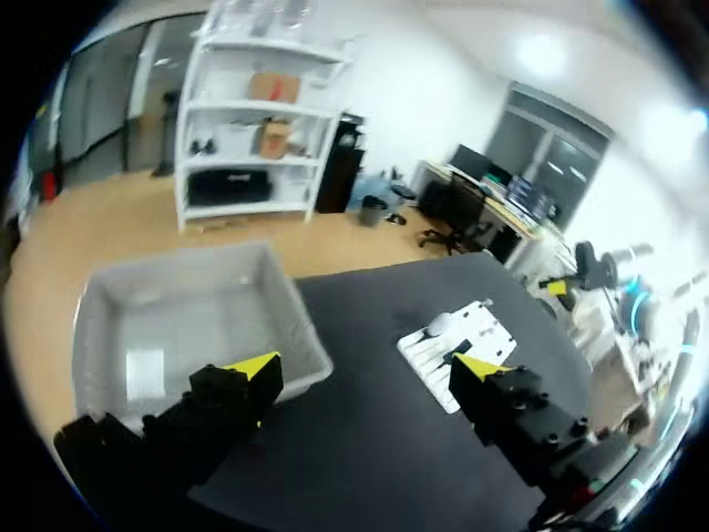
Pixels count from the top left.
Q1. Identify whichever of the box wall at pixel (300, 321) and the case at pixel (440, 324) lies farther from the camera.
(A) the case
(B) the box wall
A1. A

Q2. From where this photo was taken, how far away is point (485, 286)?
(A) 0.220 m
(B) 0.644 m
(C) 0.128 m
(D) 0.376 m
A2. B

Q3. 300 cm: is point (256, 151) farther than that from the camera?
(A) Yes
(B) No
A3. B

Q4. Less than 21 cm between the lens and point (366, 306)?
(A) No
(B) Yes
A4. A

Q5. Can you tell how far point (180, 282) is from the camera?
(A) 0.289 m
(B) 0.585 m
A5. A

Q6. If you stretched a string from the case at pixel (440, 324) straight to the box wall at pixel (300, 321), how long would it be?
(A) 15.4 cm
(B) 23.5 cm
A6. B

